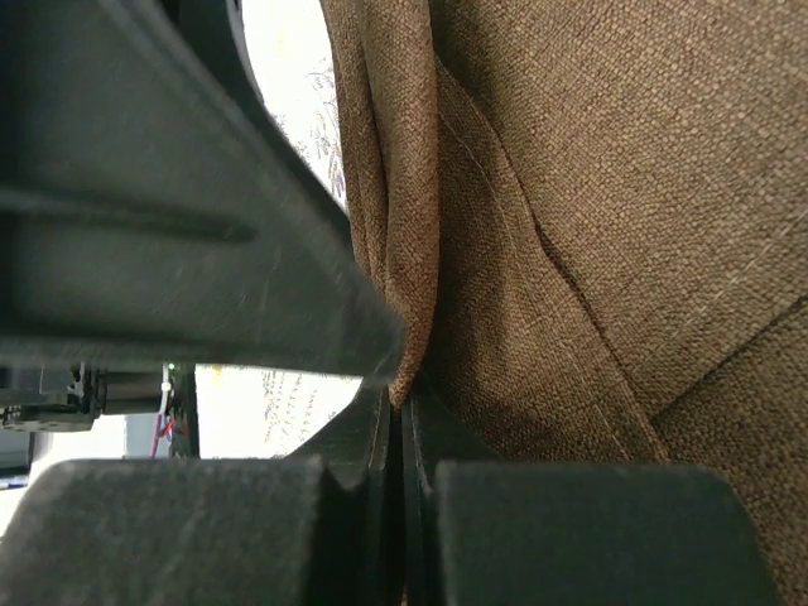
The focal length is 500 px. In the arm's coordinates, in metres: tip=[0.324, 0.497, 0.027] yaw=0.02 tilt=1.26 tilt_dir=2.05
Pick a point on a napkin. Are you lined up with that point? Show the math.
Napkin: at (606, 191)
Where the gripper would land if lowered straight down: (400, 372)
Offset right in the picture ~ 0.067 m
Offset up in the picture ~ 0.038 m
Picture right, in the arm's axes = (cos(yaw), sin(yaw)) = (cos(0.02), sin(0.02)) = (1.000, 0.020)
Picture up, in the arm's axes = (-sin(yaw), cos(yaw)) = (-0.020, 1.000)
Move = offset right * picture right + offset up * picture up = 0.067 * (1.000, 0.020) + 0.038 * (-0.020, 1.000) = (0.066, 0.039) m
Goal = tip + move = (0.324, 0.497) + (0.066, 0.039) = (0.390, 0.536) m
Length of the move = sqrt(0.066**2 + 0.039**2) = 0.077 m
Lined up (within 0.02 m)? 0.077 >= 0.02, so no
